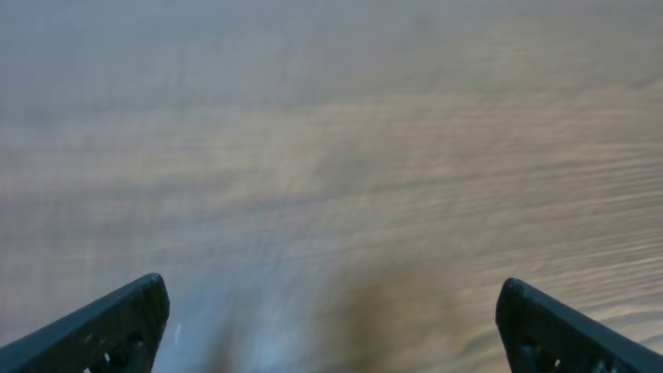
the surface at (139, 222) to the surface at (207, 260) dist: 5 centimeters
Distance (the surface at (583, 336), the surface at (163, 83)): 28 centimeters
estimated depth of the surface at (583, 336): 7 centimeters
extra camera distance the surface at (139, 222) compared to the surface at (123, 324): 11 centimeters
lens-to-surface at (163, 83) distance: 26 centimeters
